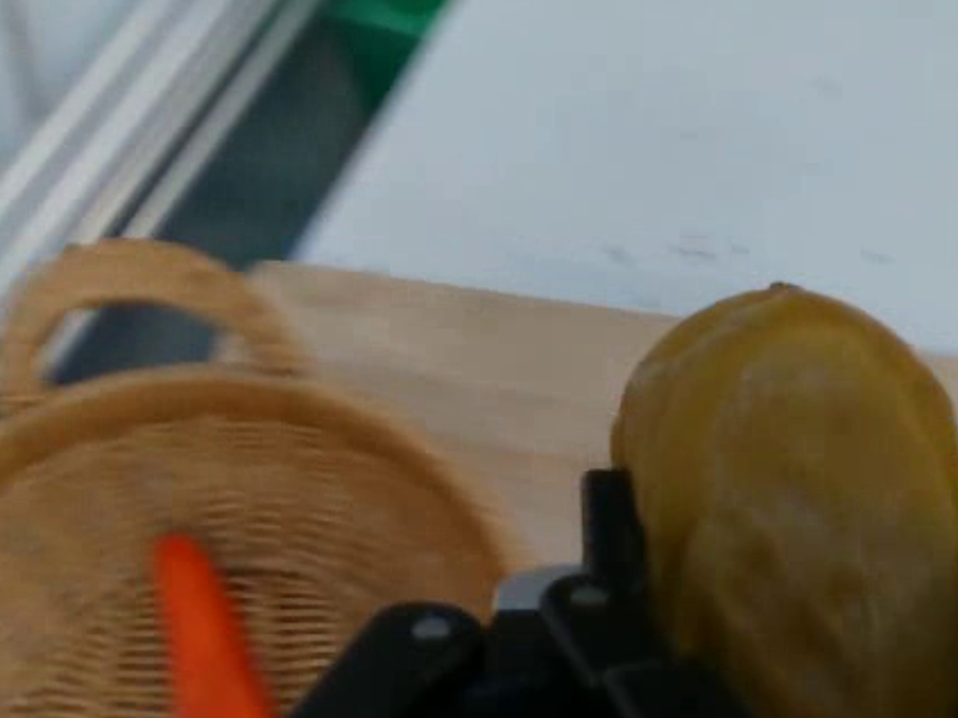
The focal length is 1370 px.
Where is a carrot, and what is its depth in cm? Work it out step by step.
Pixel: (207, 662)
Endpoints: (169, 672), (251, 658)
Size in the image = sqrt((251 - 169)^2 + (672 - 658)^2) = 83 px
True size ≈ 2.8 cm
Depth = focal length * true size / size in the image = 1370 * 2.8 / 83 = 46.2 cm
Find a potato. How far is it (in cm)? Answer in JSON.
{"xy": [796, 513], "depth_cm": 15.4}
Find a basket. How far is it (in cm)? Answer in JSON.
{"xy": [60, 558], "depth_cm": 49.9}
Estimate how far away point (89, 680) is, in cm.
49.1
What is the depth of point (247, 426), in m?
0.495
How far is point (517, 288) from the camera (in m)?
0.576
